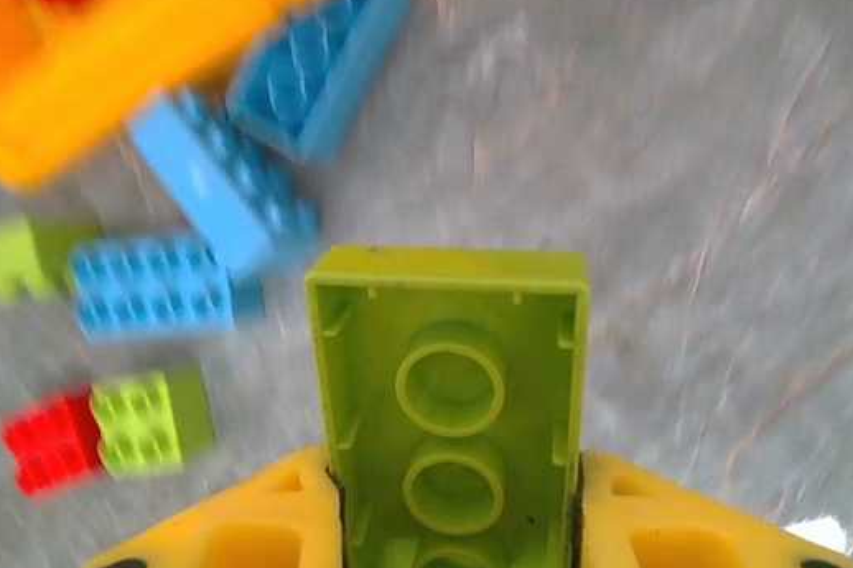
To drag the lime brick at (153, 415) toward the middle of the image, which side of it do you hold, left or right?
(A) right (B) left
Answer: A
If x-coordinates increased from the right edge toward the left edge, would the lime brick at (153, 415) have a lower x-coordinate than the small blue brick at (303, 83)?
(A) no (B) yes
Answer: A
